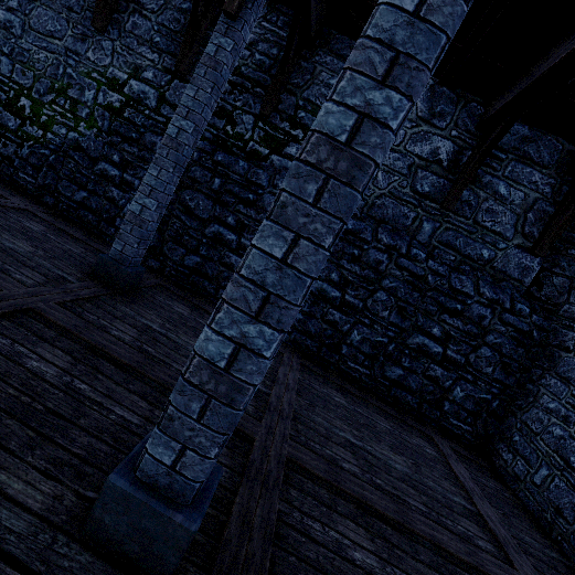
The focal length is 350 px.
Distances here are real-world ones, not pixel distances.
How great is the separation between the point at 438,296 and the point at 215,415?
6.11m

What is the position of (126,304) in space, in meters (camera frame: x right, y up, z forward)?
(-2.30, -0.23, 4.94)

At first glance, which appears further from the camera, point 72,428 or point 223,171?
point 223,171

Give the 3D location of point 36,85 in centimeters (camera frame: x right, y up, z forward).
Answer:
(-563, 453, 767)

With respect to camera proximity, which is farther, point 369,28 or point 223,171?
point 223,171

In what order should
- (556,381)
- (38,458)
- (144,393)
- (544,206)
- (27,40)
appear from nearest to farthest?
(38,458), (144,393), (556,381), (544,206), (27,40)

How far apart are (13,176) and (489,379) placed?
11.0m

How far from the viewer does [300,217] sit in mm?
1675

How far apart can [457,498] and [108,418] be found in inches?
172

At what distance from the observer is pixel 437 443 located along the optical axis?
20.2ft

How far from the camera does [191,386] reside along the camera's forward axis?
1781 mm

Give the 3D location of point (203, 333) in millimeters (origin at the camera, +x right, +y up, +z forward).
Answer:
(-429, -235, 1782)

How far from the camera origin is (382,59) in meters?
1.58

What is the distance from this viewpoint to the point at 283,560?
2.37m

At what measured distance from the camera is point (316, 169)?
64.8 inches

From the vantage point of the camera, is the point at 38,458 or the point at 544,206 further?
the point at 544,206

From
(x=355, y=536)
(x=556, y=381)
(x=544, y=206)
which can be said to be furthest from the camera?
(x=544, y=206)

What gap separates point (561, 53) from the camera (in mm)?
4559

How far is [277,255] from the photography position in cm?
170

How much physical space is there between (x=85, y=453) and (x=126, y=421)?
1.57 ft

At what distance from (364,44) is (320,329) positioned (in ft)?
18.9

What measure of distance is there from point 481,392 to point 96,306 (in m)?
6.82

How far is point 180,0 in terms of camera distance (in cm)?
726
